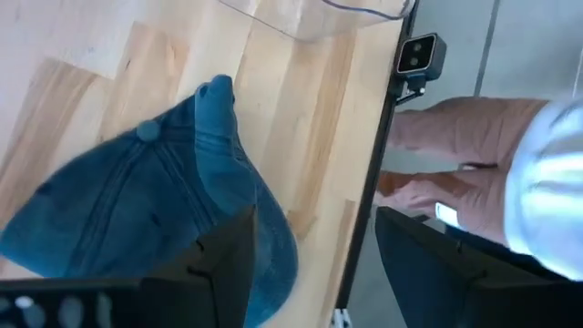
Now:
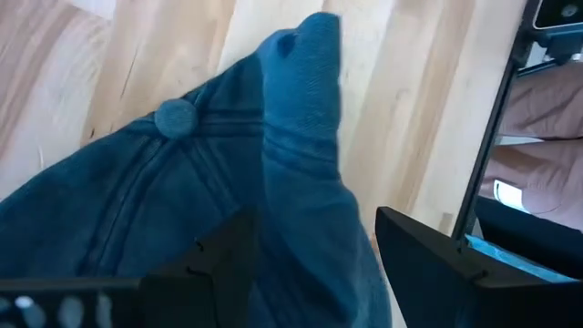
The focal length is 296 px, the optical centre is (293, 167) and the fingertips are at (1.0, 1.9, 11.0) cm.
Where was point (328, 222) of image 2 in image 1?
[230, 181]
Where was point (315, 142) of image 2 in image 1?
[217, 137]
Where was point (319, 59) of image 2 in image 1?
[218, 97]
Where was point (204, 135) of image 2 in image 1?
[165, 140]
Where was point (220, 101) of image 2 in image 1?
[175, 122]
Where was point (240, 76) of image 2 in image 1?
[186, 108]
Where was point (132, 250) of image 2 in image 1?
[122, 202]
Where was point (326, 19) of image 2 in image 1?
[222, 78]
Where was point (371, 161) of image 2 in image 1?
[281, 161]
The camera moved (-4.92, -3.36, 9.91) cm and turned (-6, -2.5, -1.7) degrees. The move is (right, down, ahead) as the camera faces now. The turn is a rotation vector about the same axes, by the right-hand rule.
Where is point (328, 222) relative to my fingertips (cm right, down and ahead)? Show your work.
Same point in image 1: (230, 181)
Lens distortion: small
Corrected for the turn = (230, 181) rotated by (6, 2.5, 1.7) degrees = (243, 148)
Parallax in x = 243 - 328 = -85 px
Pixels from centre = 243 - 293 = -50 px
Depth = (focal length · move right - pixels from centre · move ahead) / parallax = (296 · (-4.92) - (-50) · 9.91) / (-85) = (-1456.32 - (-495.5)) / (-85) = -960.82 / (-85) = 11.3 cm
Right of the camera = (x - centre x) · depth / focal length = (328 - 293) · 11.3 / 296 = 1.3 cm
Down from the camera = (y - centre y) · depth / focal length = (222 - 167) · 11.3 / 296 = 2.1 cm
Offset = (right, down, depth) - fingertips = (1.3, 2.1, 11.3) - (1.0, 1.9, 11.0) = (0.3, 0.2, 0.3) cm
Between the fingers? yes
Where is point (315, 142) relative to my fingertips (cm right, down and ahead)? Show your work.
Same point in image 1: (217, 137)
Lens distortion: small
Corrected for the turn = (217, 137) rotated by (6, 2.5, 1.7) degrees = (231, 104)
Parallax in x = 231 - 315 = -84 px
Pixels from centre = 231 - 293 = -62 px
Depth = (focal length · move right - pixels from centre · move ahead) / parallax = (296 · (-4.92) - (-62) · 9.91) / (-84) = (-1456.32 - (-614.42)) / (-84) = -841.9 / (-84) = 10.0 cm
Right of the camera = (x - centre x) · depth / focal length = (315 - 293) · 10.0 / 296 = 0.7 cm
Down from the camera = (y - centre y) · depth / focal length = (142 - 167) · 10.0 / 296 = -0.8 cm
Offset = (right, down, depth) - fingertips = (0.7, -0.8, 10.0) - (1.0, 1.9, 11.0) = (-0.3, -2.7, -1.0) cm
Between the fingers? no
